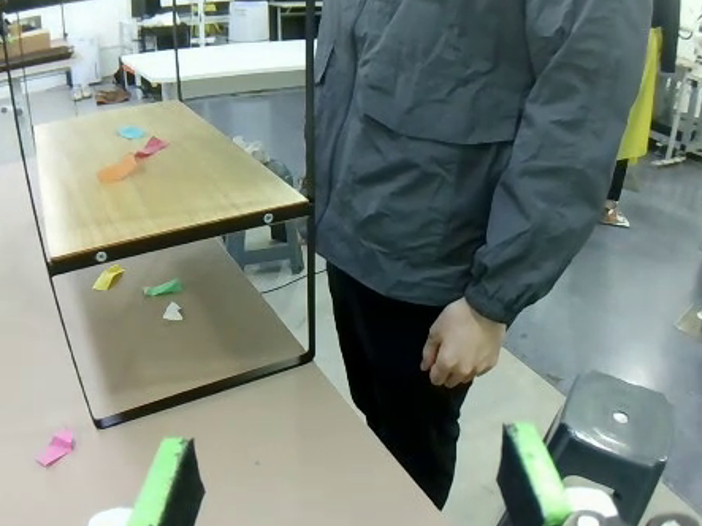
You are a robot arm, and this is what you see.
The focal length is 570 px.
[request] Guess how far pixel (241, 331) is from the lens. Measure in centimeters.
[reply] Maybe 57 cm.
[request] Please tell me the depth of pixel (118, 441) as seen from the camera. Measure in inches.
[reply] Estimated at 17 in.
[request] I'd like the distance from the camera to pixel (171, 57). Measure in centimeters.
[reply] Roughly 204 cm.
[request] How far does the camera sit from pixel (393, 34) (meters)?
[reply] It's about 0.57 m away.
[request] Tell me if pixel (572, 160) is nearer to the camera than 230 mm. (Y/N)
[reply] N.
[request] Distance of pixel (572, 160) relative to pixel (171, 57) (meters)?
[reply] ~1.92 m
